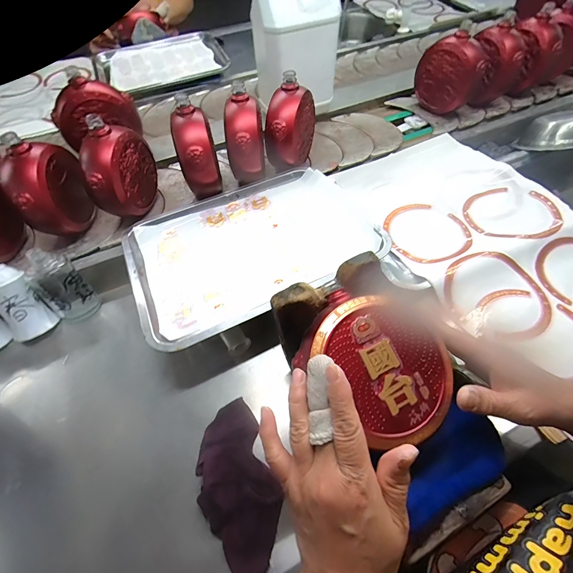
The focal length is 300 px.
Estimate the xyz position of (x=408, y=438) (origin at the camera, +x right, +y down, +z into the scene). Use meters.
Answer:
(0.100, 0.124, 0.245)

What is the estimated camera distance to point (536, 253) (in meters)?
0.450

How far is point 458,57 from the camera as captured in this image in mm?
617

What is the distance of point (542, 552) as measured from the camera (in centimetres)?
20.5

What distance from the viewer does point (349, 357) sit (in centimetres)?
25.9

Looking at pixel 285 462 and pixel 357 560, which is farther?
pixel 285 462

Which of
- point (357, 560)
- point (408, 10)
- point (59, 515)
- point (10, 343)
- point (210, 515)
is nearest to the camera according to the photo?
point (357, 560)

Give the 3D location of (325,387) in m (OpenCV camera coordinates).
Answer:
(0.030, 0.077, 0.227)

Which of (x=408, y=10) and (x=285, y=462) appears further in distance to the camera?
(x=408, y=10)

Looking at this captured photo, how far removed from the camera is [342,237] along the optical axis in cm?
44.3

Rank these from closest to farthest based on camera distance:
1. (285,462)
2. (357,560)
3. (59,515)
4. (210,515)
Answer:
1. (357,560)
2. (285,462)
3. (210,515)
4. (59,515)

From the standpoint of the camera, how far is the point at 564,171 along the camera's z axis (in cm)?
65.5

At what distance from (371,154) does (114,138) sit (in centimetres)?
47.1

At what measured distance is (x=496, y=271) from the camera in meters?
0.441

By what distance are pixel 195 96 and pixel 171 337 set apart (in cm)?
72.0

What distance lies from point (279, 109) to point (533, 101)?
0.672 m

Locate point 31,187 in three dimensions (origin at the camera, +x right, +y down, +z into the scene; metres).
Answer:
(-0.369, -0.142, 0.431)

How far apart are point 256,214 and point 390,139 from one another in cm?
36.9

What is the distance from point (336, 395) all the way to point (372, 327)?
78mm

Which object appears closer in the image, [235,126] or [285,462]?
[285,462]

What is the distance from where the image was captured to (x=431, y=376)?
0.264 meters

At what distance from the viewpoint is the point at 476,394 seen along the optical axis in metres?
0.250

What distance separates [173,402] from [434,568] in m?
0.331
